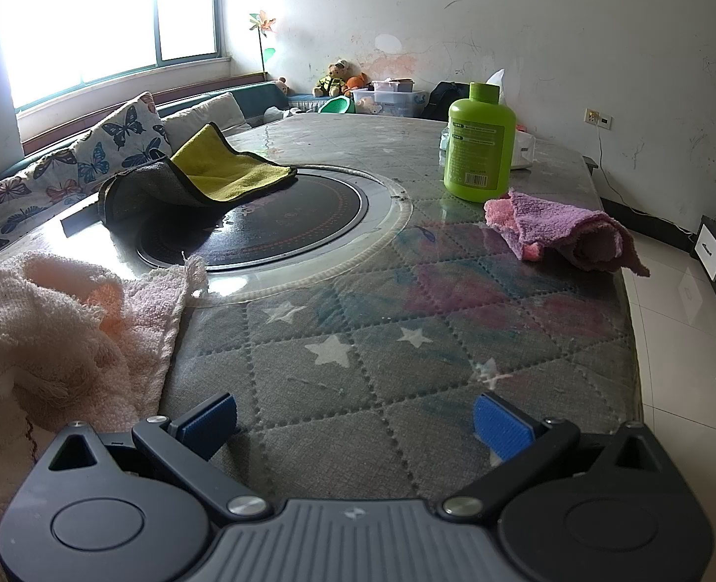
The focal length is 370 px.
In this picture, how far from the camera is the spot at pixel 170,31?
Depth: 2.229 m.

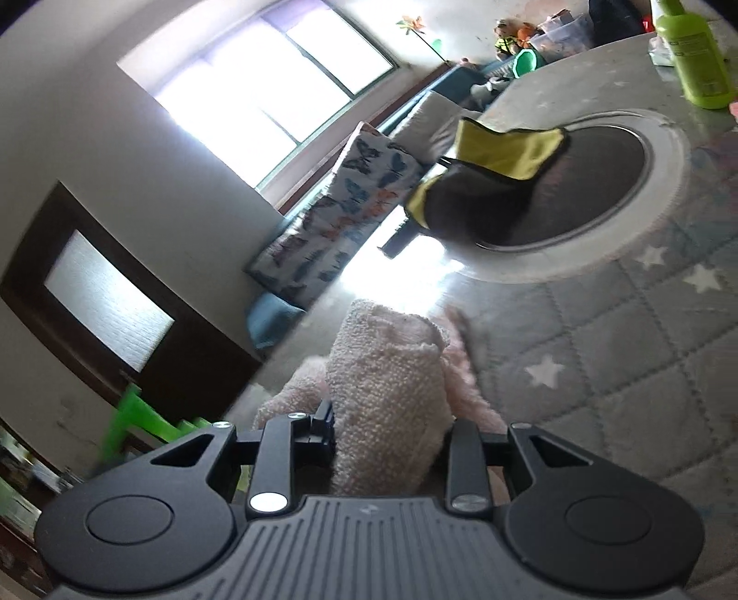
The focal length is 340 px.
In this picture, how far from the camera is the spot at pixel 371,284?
Depth: 0.472 m.

